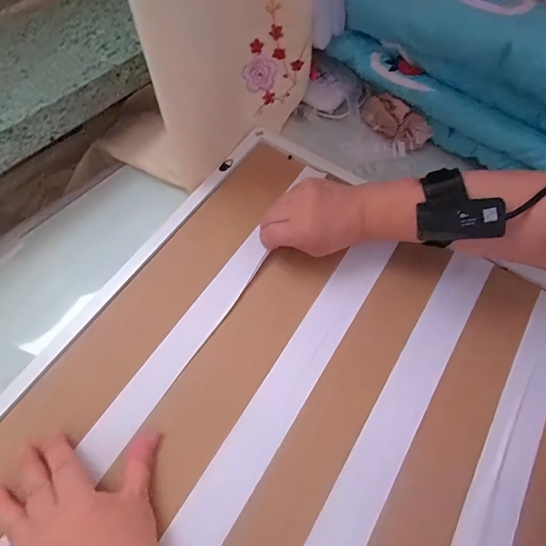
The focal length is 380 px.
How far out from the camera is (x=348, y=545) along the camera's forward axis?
1.090 feet

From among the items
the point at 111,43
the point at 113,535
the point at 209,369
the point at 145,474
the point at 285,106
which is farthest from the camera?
the point at 285,106

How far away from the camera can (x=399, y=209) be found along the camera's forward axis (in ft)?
1.165

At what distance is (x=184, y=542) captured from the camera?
1.043 ft

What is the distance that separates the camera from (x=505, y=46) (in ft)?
1.266

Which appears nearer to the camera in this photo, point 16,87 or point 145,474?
point 145,474

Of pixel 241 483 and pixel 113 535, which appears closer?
pixel 113 535

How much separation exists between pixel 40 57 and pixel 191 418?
1.333 ft

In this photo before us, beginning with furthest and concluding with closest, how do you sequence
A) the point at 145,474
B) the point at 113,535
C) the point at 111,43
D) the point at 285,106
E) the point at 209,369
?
1. the point at 285,106
2. the point at 111,43
3. the point at 209,369
4. the point at 145,474
5. the point at 113,535

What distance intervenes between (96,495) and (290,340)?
8.02 inches

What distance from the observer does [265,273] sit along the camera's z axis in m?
0.408

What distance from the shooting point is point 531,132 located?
0.409m

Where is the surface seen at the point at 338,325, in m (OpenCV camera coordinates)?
(0.070, 0.054, 0.397)

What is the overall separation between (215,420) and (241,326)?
0.092m

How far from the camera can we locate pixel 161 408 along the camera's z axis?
370mm

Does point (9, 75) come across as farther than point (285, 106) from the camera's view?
No

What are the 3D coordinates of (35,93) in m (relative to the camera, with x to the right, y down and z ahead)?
(-0.237, -0.182, 0.394)

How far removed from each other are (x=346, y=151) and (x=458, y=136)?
0.482 ft

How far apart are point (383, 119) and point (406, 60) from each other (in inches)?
3.02

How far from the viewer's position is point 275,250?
0.407m

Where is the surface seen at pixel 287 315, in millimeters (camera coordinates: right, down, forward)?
(17, 45, 413)

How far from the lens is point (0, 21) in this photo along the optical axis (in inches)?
17.21

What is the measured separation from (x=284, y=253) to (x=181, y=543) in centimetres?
26.5
